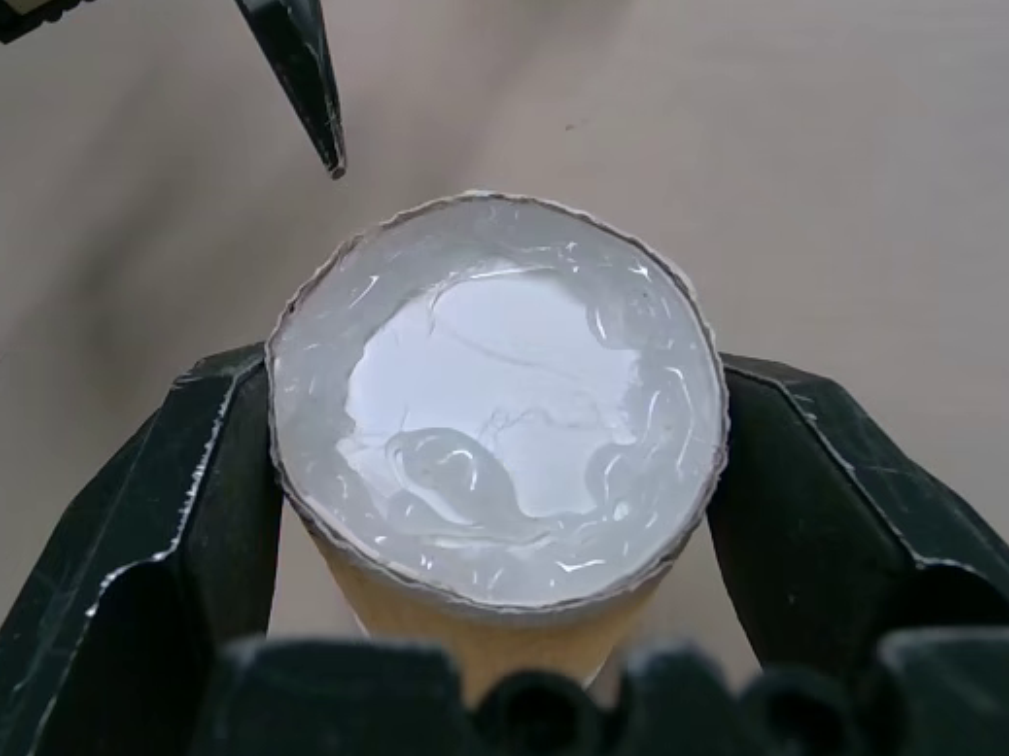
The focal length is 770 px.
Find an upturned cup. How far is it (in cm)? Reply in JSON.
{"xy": [500, 403], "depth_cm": 8.9}
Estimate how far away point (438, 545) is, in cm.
8.0
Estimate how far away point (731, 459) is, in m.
0.089
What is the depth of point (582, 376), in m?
0.090
